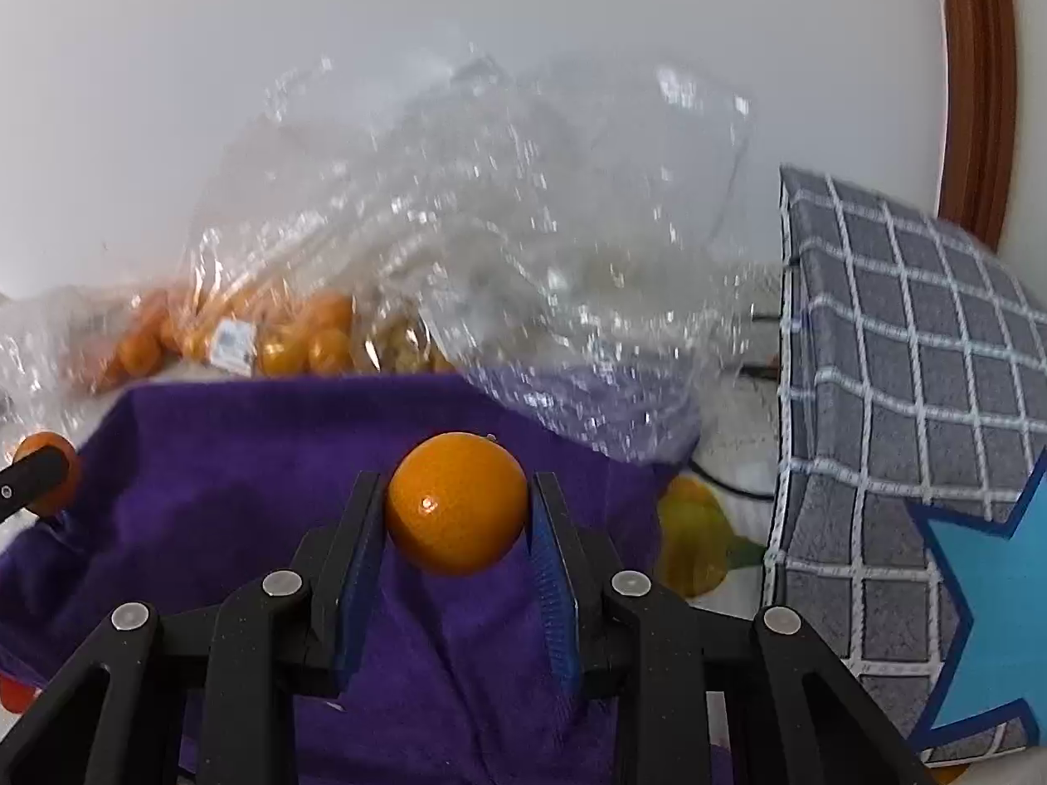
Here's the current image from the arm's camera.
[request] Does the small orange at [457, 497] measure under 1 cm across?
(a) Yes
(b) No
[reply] (b)
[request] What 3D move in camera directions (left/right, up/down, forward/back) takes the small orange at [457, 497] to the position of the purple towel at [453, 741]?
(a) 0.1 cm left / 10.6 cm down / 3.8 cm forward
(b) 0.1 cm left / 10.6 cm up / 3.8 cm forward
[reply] (a)
